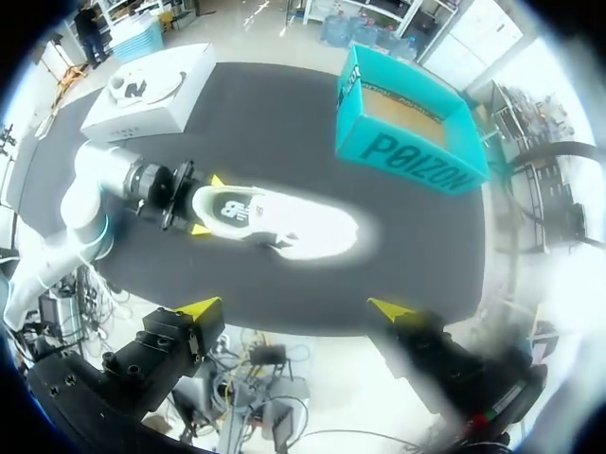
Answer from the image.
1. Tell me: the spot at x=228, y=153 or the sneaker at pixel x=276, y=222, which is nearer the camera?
The sneaker at pixel x=276, y=222.
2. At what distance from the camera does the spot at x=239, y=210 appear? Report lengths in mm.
346 mm.
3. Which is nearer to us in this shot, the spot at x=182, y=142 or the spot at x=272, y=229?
The spot at x=272, y=229.
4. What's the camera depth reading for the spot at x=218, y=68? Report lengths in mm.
429 mm.
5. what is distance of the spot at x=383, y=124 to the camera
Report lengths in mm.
285 mm.
